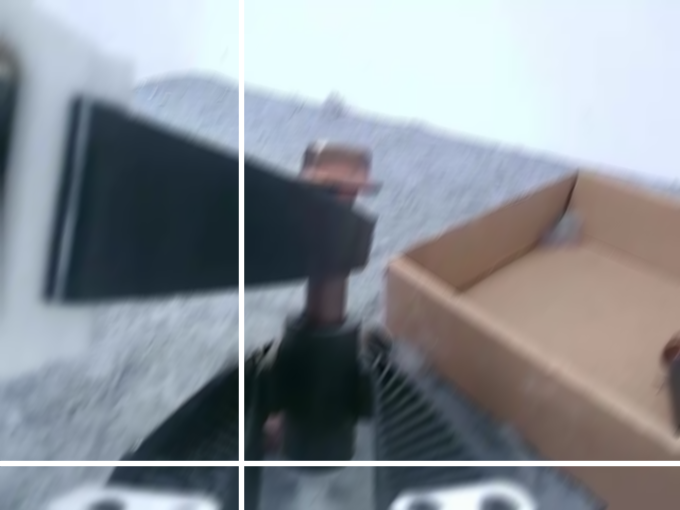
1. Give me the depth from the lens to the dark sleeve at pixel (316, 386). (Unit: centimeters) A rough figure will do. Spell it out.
eleven centimetres
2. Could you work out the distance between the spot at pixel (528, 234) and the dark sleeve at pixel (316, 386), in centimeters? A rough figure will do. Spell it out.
twenty-one centimetres
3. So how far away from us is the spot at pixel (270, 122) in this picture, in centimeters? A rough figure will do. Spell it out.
fifty-one centimetres
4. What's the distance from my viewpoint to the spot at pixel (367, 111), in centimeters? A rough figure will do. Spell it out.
fifty-four centimetres
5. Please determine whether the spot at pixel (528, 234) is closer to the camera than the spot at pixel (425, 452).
no
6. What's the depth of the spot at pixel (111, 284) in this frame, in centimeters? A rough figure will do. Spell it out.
seven centimetres
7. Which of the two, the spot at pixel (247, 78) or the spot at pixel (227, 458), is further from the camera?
the spot at pixel (247, 78)
